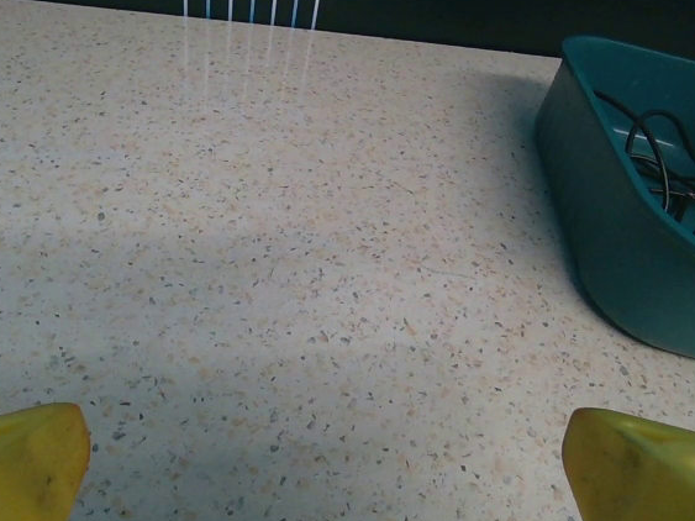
how far left or right do the fingers have to go to be in line with the teal tray at pixel (645, 269)
(Unit: mm) Answer in a sentence. Answer: For the fingers to line up with the teal tray at pixel (645, 269), the hand should shift 141 millimeters to the right.
What's the distance from my viewpoint to the teal tray at pixel (645, 269) in mm? Answer in a sentence. Answer: The teal tray at pixel (645, 269) is at a depth of 209 millimeters.
